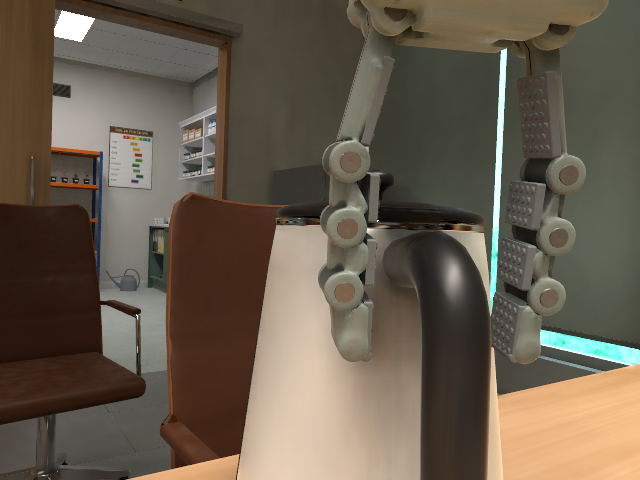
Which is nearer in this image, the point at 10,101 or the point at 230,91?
the point at 10,101

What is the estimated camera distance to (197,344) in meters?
0.915

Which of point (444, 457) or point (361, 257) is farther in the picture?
point (361, 257)

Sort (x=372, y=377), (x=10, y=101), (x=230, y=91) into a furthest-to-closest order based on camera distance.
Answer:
(x=230, y=91)
(x=10, y=101)
(x=372, y=377)

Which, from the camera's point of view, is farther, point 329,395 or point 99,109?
point 99,109

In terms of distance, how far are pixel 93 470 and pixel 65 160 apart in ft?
19.260

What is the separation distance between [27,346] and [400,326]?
1978 mm

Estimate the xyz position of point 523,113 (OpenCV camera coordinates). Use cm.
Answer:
(8.2, -5.1, 21.0)

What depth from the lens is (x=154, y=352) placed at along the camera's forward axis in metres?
3.734

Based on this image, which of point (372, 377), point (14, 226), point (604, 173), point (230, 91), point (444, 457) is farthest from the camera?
point (230, 91)

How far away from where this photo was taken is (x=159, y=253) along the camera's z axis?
7019 millimetres

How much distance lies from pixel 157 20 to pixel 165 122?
4.522 metres

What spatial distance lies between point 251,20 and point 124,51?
3568 millimetres

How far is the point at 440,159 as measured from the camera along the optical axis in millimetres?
3375

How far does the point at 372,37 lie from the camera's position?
186mm

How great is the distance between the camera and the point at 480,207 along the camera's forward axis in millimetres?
3098

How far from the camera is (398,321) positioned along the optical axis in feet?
0.784

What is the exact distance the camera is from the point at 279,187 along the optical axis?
11.447 feet

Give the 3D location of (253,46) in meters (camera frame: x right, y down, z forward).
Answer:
(-0.444, -1.293, 3.470)

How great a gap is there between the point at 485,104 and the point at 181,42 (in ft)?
13.486

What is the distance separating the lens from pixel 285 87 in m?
3.615

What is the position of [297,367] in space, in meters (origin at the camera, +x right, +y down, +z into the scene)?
(-0.011, 0.062, 0.251)

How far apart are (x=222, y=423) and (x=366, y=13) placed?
85.4 centimetres
